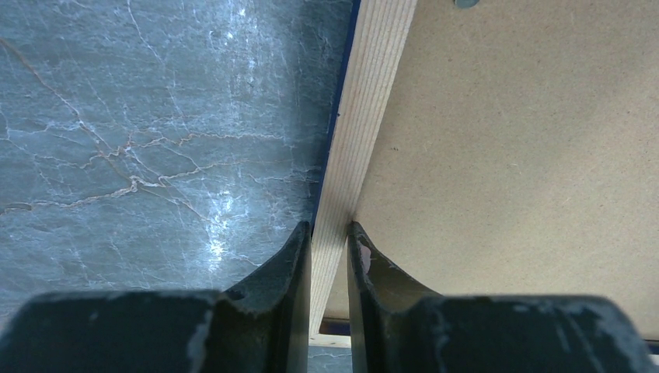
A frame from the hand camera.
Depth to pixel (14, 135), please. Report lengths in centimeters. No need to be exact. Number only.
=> 13
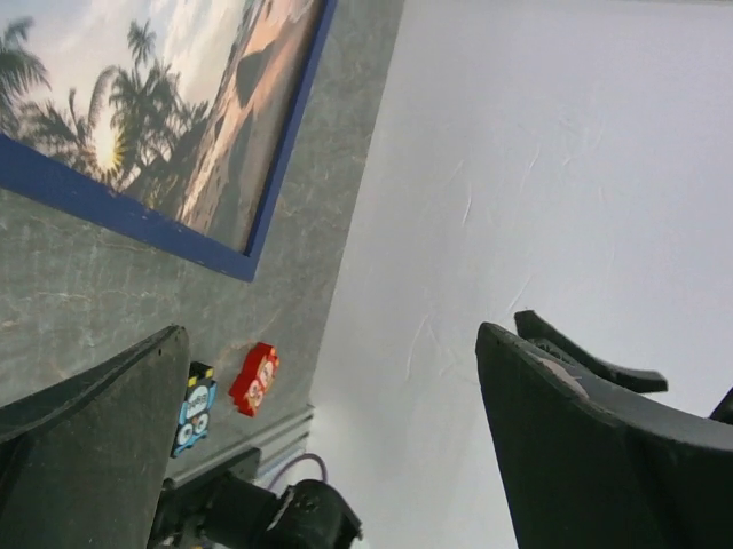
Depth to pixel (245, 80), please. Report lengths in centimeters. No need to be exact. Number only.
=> 39
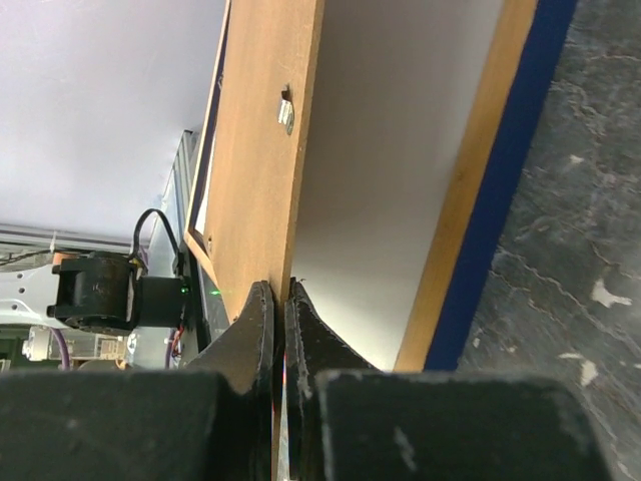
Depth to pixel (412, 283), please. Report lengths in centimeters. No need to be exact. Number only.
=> 20
